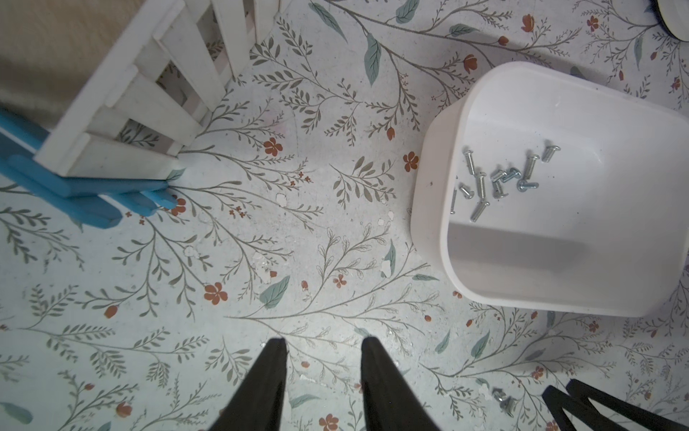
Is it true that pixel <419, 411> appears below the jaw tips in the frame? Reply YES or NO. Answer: YES
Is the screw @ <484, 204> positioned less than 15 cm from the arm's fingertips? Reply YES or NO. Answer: NO
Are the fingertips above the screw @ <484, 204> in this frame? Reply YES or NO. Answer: NO
